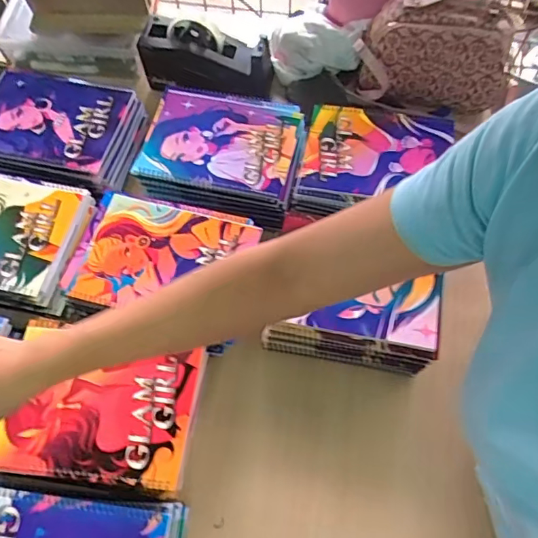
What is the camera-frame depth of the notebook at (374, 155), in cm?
65.1
